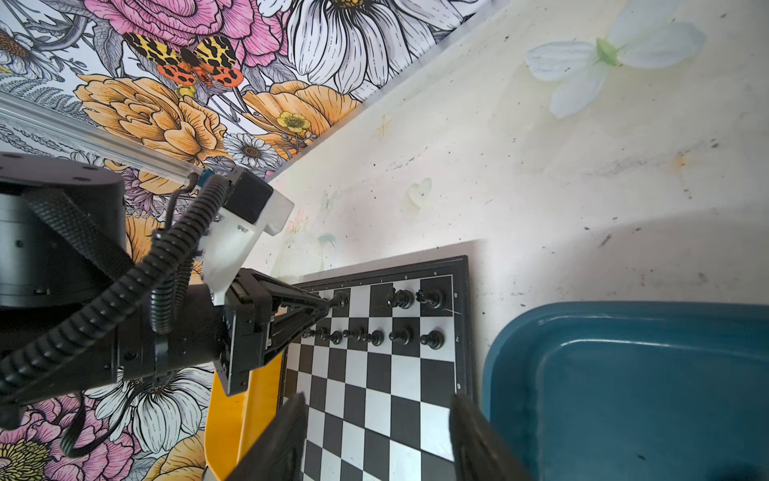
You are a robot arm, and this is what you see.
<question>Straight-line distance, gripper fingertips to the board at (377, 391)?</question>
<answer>208 millimeters</answer>
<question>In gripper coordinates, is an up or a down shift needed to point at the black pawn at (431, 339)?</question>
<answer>down</answer>
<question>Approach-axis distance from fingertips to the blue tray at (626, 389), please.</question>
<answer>52 millimeters</answer>
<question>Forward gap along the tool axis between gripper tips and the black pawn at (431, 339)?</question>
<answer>117 millimeters</answer>
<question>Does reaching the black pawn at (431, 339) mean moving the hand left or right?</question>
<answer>right</answer>
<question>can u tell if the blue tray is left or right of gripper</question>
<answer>right</answer>
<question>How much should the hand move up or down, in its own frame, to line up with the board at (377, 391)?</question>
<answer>down by 161 millimeters</answer>
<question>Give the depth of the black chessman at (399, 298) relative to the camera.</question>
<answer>266 millimeters</answer>
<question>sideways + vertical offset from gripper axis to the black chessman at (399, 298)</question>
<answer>right by 25 millimeters, down by 68 millimeters</answer>
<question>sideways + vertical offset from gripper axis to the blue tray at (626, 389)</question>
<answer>right by 158 millimeters, down by 58 millimeters</answer>
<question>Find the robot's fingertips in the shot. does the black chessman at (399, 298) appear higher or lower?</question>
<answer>higher</answer>
